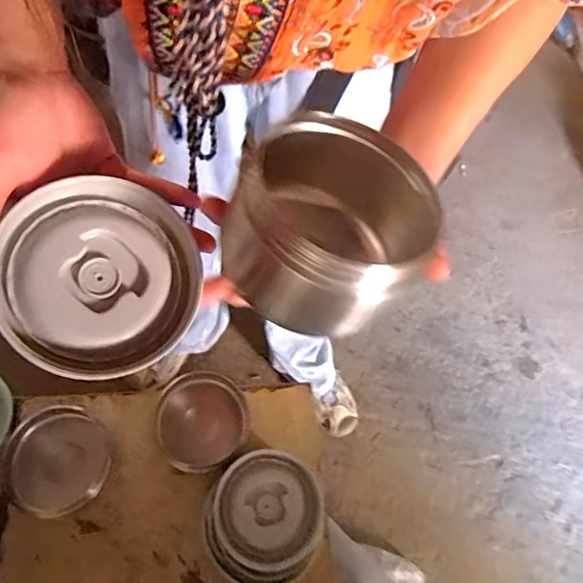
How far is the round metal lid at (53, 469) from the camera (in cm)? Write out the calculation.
Endpoints: (59, 404), (58, 517)
True size ≈ 12.4 cm
Size in the image = √((59 - 58)² + (517 - 404)²) = 113 px
Focal length ≈ 510 px
Depth = focal length × true size / size in the image = 510 × 12.4 / 113 = 56.0 cm
